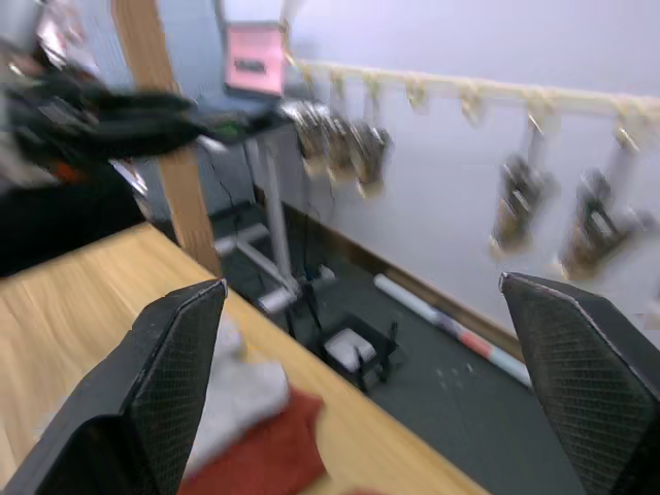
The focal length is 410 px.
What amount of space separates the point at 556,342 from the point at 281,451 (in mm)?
283

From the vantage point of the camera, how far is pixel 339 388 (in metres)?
0.372

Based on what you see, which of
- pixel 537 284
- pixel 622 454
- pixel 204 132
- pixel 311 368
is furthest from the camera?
pixel 311 368

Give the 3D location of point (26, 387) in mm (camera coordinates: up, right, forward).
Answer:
(-141, -299, 389)

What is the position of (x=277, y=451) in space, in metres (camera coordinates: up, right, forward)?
(-0.162, -0.041, 0.311)

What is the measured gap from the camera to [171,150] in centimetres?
25.7

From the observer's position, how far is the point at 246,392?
35.1cm

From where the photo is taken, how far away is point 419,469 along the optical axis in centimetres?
30.5

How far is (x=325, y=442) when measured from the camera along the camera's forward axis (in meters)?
0.326

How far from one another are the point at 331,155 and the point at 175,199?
335mm

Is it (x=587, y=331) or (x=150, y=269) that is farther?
(x=150, y=269)

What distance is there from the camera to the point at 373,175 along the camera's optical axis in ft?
0.925

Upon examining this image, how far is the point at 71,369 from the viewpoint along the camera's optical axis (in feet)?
1.327

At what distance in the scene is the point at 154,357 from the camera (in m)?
0.066

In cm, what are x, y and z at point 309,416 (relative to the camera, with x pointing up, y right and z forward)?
(-14.5, -1.7, 33.6)

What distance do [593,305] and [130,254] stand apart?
0.615 metres

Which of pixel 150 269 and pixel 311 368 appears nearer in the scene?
pixel 311 368

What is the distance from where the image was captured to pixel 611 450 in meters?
0.066

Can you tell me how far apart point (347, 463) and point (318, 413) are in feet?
0.157

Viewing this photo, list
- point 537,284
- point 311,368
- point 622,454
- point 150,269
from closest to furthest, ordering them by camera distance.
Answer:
1. point 622,454
2. point 537,284
3. point 311,368
4. point 150,269

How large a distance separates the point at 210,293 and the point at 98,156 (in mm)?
196

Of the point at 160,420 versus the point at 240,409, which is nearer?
the point at 160,420

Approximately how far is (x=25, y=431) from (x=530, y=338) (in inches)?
16.95
